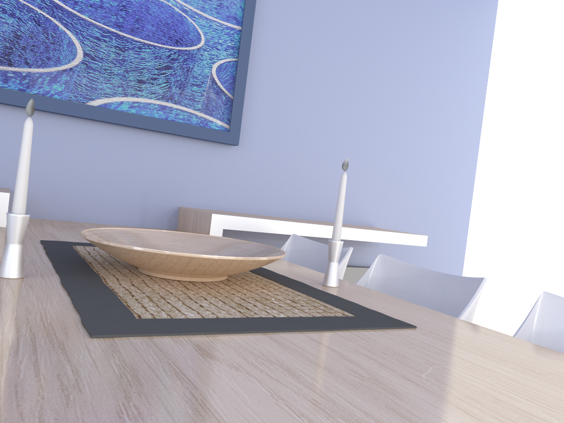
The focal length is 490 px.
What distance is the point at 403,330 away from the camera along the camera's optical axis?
35.6 inches

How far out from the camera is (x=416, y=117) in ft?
10.6

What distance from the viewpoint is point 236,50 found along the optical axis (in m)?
2.52

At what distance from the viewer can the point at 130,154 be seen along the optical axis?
2365mm

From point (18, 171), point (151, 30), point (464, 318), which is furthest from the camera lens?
point (151, 30)

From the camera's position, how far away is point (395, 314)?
1.04m

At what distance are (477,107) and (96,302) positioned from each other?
10.9ft

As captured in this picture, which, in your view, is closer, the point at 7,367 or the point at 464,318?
the point at 7,367

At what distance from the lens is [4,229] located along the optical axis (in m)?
1.66

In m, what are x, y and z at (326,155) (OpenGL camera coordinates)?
(0.27, 0.34, -2.92)

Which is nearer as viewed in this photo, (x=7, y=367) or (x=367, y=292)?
(x=7, y=367)

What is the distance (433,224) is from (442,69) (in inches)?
41.9

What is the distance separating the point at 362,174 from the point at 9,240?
238cm

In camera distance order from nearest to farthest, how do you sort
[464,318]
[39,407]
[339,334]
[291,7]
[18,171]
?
[39,407]
[339,334]
[18,171]
[464,318]
[291,7]

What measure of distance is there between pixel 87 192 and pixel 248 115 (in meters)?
0.92

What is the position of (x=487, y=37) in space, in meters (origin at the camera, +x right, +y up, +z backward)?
(1.48, 1.26, -3.52)

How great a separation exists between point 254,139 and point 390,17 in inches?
48.7

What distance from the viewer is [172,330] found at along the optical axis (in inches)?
28.0

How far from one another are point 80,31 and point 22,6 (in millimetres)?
232

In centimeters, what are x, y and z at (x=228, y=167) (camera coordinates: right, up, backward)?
(-29, 23, -262)

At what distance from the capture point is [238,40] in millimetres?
2521

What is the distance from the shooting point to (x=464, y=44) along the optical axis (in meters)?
3.41

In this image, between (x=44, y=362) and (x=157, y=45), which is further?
(x=157, y=45)
